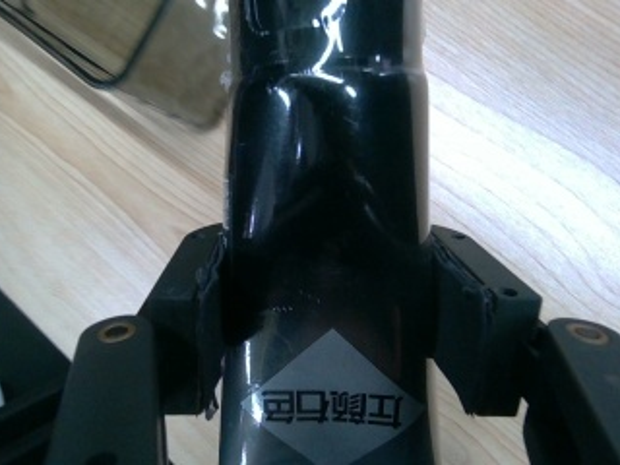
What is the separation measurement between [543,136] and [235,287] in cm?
15.7

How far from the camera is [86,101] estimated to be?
0.23 metres

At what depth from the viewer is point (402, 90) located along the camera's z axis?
0.261 feet

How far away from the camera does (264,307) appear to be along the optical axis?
0.08 metres

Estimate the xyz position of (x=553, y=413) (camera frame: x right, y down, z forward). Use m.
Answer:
(0.037, 0.027, 0.065)

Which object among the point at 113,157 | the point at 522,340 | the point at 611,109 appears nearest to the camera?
the point at 522,340

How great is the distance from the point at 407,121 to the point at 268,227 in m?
0.03

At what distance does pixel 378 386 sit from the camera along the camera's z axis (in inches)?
3.06

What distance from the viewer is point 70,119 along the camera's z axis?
23.1cm

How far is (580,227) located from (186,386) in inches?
6.80

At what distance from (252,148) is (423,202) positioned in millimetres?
35

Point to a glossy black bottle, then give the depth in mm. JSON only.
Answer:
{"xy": [324, 146], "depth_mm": 77}

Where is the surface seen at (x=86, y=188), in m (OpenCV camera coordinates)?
(-0.125, -0.024, 0.229)

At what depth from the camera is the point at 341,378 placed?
7.7cm

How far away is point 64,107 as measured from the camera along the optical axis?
0.760 ft

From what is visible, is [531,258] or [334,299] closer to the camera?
[334,299]

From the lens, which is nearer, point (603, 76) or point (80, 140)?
point (603, 76)

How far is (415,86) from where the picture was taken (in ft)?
0.27
